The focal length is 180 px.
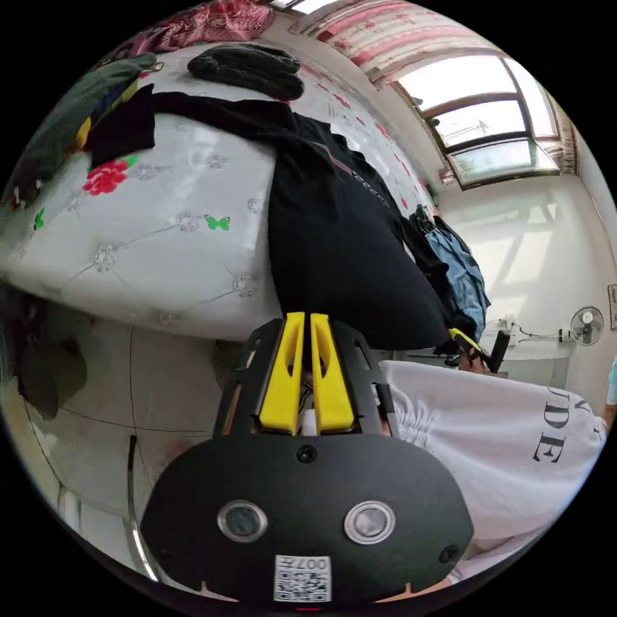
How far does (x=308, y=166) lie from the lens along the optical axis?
44.7 centimetres

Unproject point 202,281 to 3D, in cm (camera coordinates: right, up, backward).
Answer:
(-20.8, 6.3, -30.7)

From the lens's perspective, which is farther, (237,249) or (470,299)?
(470,299)

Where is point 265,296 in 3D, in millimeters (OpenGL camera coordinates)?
(-102, 39, -392)

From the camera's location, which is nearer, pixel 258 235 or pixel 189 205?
pixel 189 205

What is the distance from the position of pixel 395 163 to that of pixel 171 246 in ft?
7.070

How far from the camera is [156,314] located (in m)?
0.264

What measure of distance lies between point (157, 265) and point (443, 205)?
4.247 meters

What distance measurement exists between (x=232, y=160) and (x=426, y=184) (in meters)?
3.908

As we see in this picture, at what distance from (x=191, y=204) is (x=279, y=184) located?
24.4 cm

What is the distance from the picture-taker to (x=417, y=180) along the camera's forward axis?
6.495 feet

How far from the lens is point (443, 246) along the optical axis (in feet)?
4.117

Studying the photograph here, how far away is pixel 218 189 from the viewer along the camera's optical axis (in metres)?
0.332

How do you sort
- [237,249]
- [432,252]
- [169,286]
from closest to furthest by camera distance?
[169,286], [237,249], [432,252]

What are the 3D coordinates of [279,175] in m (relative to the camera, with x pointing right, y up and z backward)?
(-0.092, 0.396, -0.424)

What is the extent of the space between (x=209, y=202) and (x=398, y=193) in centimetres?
141.4

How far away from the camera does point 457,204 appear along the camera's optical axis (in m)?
2.337

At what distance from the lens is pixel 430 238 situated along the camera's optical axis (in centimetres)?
125.7

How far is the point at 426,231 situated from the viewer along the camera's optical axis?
4.346 ft

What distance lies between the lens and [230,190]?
352mm

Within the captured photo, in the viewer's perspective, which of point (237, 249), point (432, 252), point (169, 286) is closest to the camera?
point (169, 286)

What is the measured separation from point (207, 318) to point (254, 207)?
28.9 centimetres
